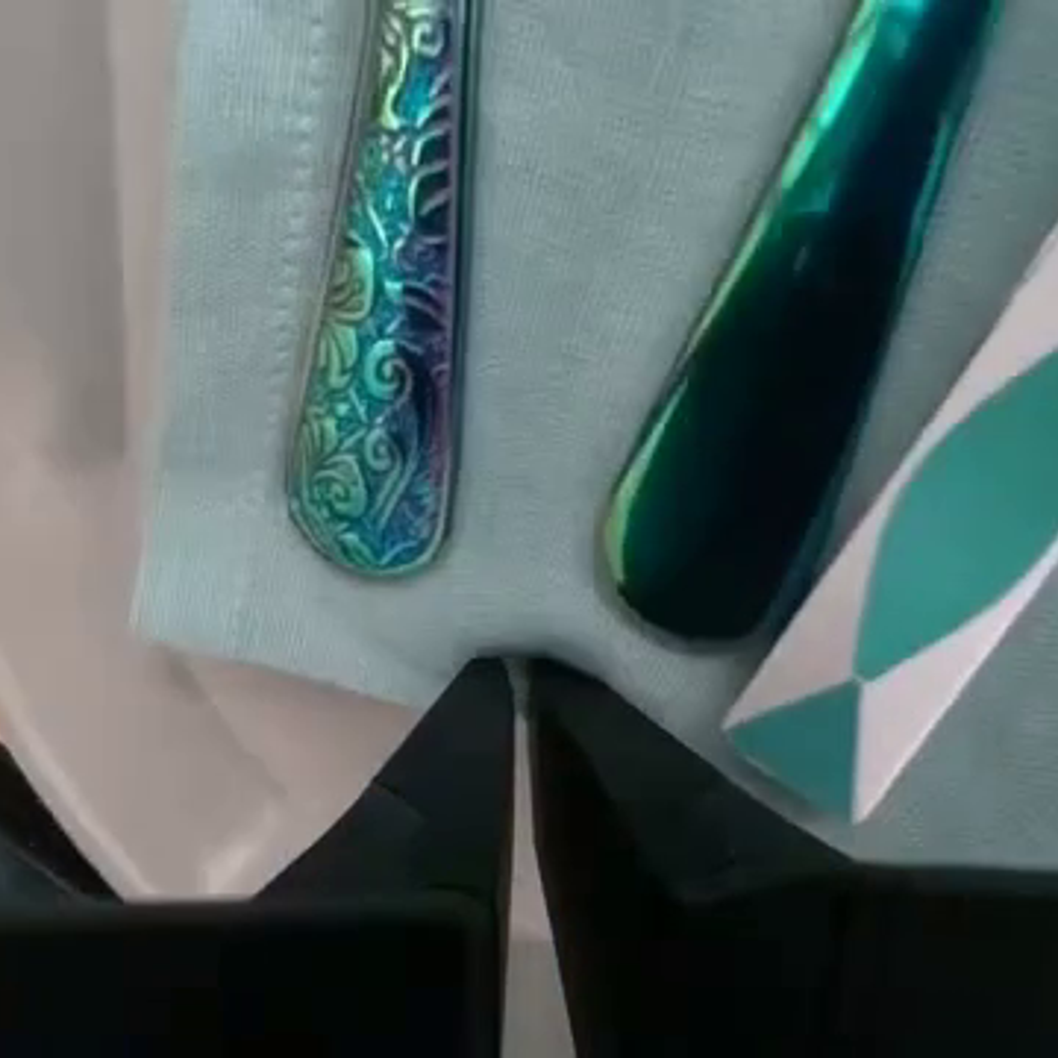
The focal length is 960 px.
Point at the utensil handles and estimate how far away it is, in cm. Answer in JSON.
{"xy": [380, 327], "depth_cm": 8.9}
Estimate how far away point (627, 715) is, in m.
0.085
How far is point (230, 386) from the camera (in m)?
0.103
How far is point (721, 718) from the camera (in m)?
0.090
